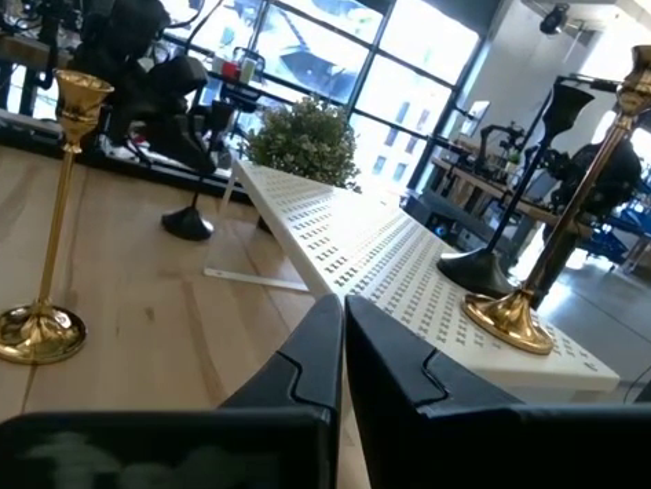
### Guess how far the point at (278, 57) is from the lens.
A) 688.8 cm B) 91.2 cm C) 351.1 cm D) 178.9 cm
C)

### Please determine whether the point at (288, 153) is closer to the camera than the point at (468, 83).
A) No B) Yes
B)

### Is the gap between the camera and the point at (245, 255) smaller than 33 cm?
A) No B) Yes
A)

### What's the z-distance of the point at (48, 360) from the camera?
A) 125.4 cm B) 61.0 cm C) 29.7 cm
C)

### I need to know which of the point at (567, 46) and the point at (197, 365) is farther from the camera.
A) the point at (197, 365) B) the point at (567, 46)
B)

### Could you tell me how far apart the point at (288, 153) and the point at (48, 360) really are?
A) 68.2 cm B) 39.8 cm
B)

